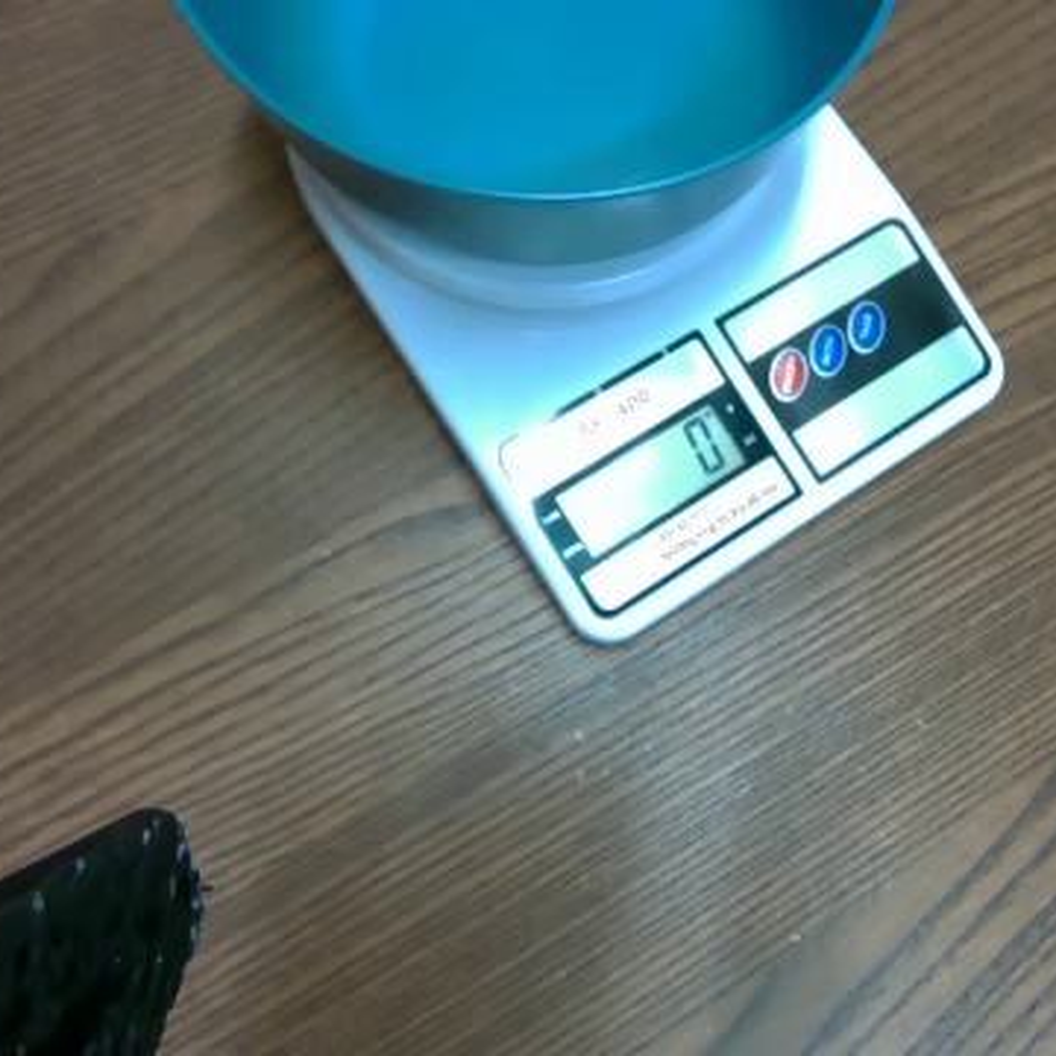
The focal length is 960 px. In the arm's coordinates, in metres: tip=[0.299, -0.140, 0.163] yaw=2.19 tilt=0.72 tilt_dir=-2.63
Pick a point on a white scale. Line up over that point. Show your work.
White scale: at (682, 391)
Where the gripper would land: (599, 812)
Gap right in the picture ~ 0.019 m
Gap up in the picture ~ 0.114 m
Picture right, in the arm's axes = (cos(yaw), sin(yaw)) = (cos(2.19), sin(2.19)) = (-0.580, 0.814)
Picture up, in the arm's axes = (-sin(yaw), cos(yaw)) = (-0.814, -0.580)
Move = gap right * picture right + gap up * picture up = 0.019 * (-0.580, 0.814) + 0.114 * (-0.814, -0.580) = (-0.104, -0.051) m
New position = tip + move = (0.299, -0.140) + (-0.104, -0.051) = (0.195, -0.191) m
Length of the move = sqrt((-0.104)**2 + (-0.051)**2) = 0.116 m
Lined up before moving (within 0.02 m)? 0.116 >= 0.02, so no
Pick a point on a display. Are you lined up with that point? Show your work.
Display: at (690, 456)
Where the gripper would land: (599, 812)
Gap right in the picture ~ 0.022 m
Gap up in the picture ~ 0.096 m
Picture right, in the arm's axes = (cos(yaw), sin(yaw)) = (cos(2.19), sin(2.19)) = (-0.580, 0.814)
Picture up, in the arm's axes = (-sin(yaw), cos(yaw)) = (-0.814, -0.580)
Move = gap right * picture right + gap up * picture up = 0.022 * (-0.580, 0.814) + 0.096 * (-0.814, -0.580) = (-0.091, -0.038) m
New position = tip + move = (0.299, -0.140) + (-0.091, -0.038) = (0.208, -0.178) m
Length of the move = sqrt((-0.091)**2 + (-0.038)**2) = 0.099 m
Lined up (within 0.02 m)? 0.099 >= 0.02, so no
